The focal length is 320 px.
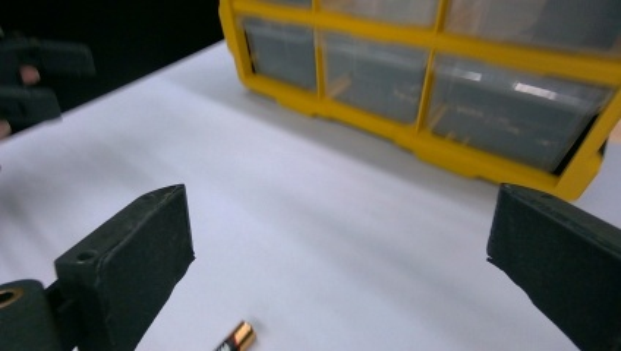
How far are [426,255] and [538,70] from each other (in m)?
0.15

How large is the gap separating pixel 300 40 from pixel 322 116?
3.65 inches

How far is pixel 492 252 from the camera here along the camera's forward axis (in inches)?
3.61

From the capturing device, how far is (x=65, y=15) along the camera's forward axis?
0.98 m

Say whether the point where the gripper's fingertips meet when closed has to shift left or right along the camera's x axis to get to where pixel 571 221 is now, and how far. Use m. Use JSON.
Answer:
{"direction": "right", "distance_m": 0.049}

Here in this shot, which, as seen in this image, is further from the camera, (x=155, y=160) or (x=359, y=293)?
(x=155, y=160)

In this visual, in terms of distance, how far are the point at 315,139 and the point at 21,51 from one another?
0.28m

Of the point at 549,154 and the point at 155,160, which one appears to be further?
the point at 155,160

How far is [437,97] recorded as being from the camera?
0.28m

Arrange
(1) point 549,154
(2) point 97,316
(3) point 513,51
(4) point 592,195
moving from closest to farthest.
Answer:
(2) point 97,316
(3) point 513,51
(1) point 549,154
(4) point 592,195

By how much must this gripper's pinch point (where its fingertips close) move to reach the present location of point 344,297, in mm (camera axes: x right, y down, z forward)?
(16, 79, 110)

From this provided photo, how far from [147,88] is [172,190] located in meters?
0.48

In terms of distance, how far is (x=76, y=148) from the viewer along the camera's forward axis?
15.28 inches

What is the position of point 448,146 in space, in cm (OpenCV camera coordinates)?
(12.8, -2.6, 29.1)

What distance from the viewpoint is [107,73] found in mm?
1132

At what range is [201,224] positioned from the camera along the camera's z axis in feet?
0.93

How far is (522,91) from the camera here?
225mm

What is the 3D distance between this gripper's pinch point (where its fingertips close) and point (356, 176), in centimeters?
20.0

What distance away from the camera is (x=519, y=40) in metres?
0.22

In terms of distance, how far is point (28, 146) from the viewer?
40.1cm

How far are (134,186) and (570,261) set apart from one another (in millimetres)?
351

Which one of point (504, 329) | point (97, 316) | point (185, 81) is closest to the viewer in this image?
point (97, 316)

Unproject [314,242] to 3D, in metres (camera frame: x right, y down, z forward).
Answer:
(0.003, 0.054, 0.258)

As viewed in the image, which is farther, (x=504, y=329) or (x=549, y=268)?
(x=504, y=329)

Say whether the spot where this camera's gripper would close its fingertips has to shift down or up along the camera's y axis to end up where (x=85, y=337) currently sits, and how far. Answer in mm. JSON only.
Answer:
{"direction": "down", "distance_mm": 25}

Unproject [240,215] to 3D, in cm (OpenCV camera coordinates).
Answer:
(-6.2, 3.6, 28.5)

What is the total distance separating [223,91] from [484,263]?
15.24 inches
